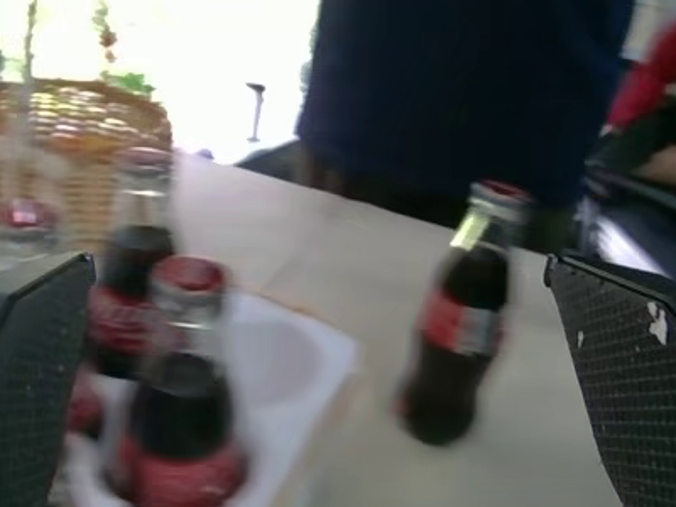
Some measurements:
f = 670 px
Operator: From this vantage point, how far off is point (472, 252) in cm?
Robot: 38.9 cm
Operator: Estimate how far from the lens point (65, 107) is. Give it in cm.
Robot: 66.4 cm
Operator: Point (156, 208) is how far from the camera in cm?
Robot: 34.0 cm
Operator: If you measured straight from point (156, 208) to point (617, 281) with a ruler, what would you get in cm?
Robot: 28.3 cm
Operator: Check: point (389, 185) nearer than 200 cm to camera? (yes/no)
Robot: Yes
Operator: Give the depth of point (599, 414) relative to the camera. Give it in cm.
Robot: 9.6 cm
